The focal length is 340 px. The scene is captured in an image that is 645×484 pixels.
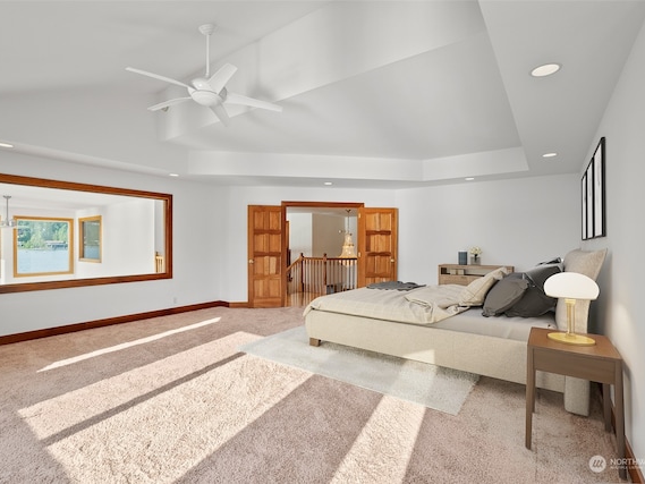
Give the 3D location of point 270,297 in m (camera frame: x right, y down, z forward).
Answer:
(-1.03, 1.09, 6.70)

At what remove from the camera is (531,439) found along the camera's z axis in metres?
2.13

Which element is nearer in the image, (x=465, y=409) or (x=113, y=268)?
(x=465, y=409)

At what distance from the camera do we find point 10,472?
5.90 ft

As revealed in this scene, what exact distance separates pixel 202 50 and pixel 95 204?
420 centimetres

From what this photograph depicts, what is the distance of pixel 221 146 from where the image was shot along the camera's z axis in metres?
5.36

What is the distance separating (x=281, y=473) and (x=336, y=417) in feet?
2.21

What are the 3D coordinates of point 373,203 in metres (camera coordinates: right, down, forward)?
(1.02, -0.78, 6.97)

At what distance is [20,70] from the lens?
10.5 ft

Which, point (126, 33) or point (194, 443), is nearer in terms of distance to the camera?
point (194, 443)

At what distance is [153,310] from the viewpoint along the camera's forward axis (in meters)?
5.69

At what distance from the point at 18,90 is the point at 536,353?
529cm

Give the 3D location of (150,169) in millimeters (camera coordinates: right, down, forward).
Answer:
(-2649, -1113, 5170)

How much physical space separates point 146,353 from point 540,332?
377 centimetres

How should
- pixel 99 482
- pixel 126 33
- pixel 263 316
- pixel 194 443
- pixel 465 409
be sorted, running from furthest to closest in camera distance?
pixel 263 316, pixel 126 33, pixel 465 409, pixel 194 443, pixel 99 482

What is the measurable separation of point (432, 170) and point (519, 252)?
79.6 inches

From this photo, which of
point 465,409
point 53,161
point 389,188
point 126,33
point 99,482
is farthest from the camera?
point 389,188

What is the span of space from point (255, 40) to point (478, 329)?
3.65m

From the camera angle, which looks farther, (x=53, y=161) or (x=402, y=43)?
(x=53, y=161)

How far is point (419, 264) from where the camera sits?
22.6 feet

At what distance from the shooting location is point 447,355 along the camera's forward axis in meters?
3.15

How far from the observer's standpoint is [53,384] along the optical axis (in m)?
2.91

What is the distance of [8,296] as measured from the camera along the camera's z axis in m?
4.10
